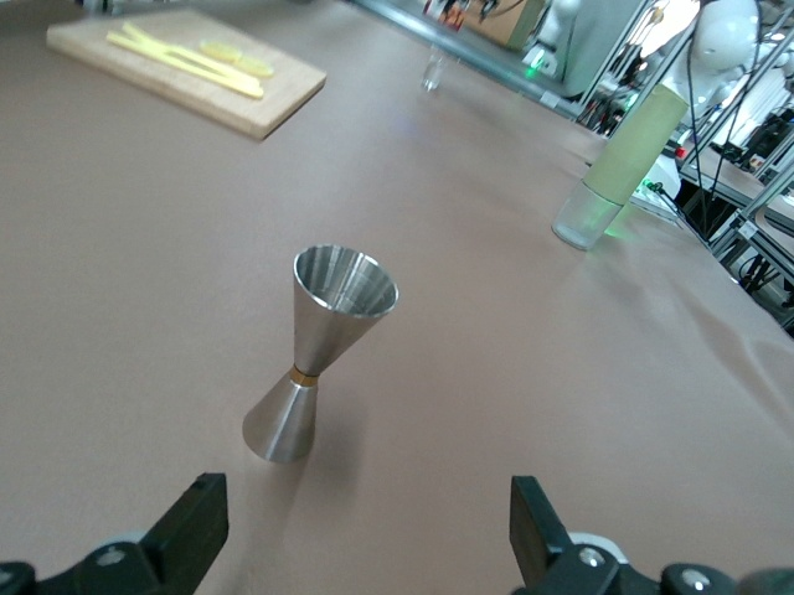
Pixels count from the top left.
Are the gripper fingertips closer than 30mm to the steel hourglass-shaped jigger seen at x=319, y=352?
No
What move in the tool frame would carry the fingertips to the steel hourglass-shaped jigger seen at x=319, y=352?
27mm to the left, 35mm up and 56mm forward
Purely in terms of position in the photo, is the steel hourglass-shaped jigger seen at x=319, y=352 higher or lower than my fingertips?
Higher
